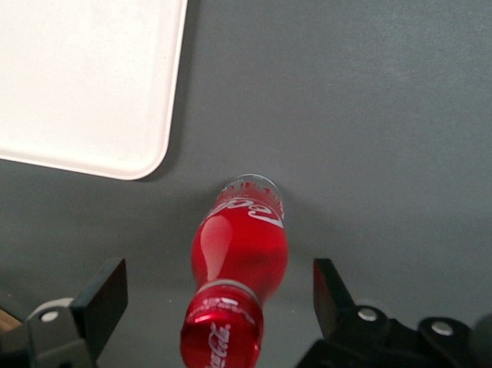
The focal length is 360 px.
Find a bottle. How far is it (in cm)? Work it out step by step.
Position in the image: (240, 240)
Edges: (192, 267), (282, 279)
Size in the image = sqrt((282 - 192)**2 + (279 - 267)**2) = 91 px
Actual size ~ 4.5 cm
Depth = focal length * actual size / size in the image = 360 * 4.5 / 91 = 17.8 cm
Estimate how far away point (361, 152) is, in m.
0.287
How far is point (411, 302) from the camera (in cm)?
29.4
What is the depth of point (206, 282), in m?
0.138
